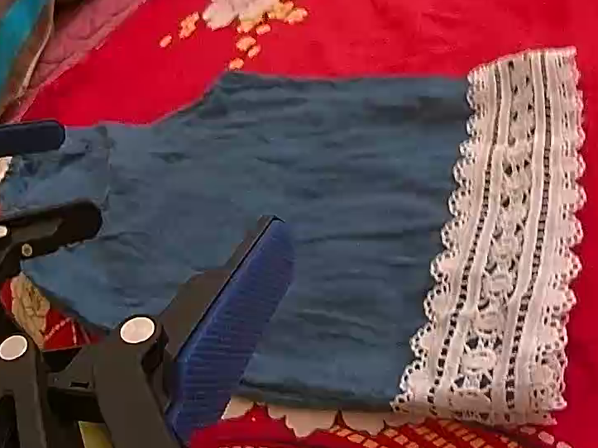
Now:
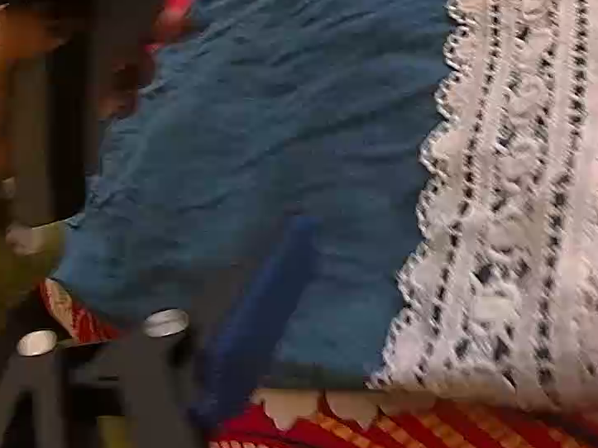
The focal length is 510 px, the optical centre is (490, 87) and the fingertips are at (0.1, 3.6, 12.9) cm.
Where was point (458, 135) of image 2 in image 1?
[456, 260]
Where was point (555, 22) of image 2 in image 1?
[527, 203]
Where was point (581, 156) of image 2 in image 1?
[537, 285]
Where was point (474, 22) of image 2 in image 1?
[471, 187]
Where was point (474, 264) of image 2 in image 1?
[466, 338]
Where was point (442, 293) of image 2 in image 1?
[445, 352]
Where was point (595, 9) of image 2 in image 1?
[554, 198]
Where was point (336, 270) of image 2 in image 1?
[358, 334]
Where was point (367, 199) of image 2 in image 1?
[383, 290]
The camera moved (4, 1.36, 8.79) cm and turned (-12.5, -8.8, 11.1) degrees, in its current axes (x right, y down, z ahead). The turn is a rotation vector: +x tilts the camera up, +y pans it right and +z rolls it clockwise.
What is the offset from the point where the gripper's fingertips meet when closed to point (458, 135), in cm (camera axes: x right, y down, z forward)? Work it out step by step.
Match in image 1: (456, 260)
Lens distortion: small
Without the rotation = (456, 260) rotated by (12.5, 8.8, -11.1) degrees = (556, 140)
Shift in x = 556 - 458 = 98 px
Pixels from centre = 556 - 490 = 66 px
Depth = (focal length * move right - pixels from centre * move ahead) / shift = (510 * 4 - 66 * 8.79) / 98 = (2040 - 580.14) / 98 = 1459.86 / 98 = 14.9 cm
Right of the camera = (x - centre x) * depth / focal length = (458 - 490) * 14.9 / 510 = -0.9 cm
Down from the camera = (y - centre y) * depth / focal length = (135 - 87) * 14.9 / 510 = 1.4 cm
From the fingertips = (right, down, depth) - fingertips = (-0.9, 1.4, 14.9) - (0.1, 3.6, 12.9) = (-1.0, -2.2, 2.0) cm
Between the fingers? no
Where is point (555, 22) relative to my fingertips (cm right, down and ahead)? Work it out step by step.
Match in image 1: (527, 203)
Lens distortion: small
Without the rotation = (527, 203) rotated by (12.5, 8.8, -11.1) degrees = (616, 75)
Shift in x = 616 - 555 = 61 px
Pixels from centre = 616 - 490 = 126 px
Depth = (focal length * move right - pixels from centre * move ahead) / shift = (510 * 4 - 126 * 8.79) / 61 = (2040 - 1107.54) / 61 = 932.46 / 61 = 15.3 cm
Right of the camera = (x - centre x) * depth / focal length = (555 - 490) * 15.3 / 510 = 1.9 cm
Down from the camera = (y - centre y) * depth / focal length = (22 - 87) * 15.3 / 510 = -1.9 cm
From the fingertips = (right, down, depth) - fingertips = (1.9, -1.9, 15.3) - (0.1, 3.6, 12.9) = (1.8, -5.5, 2.4) cm
Between the fingers? no
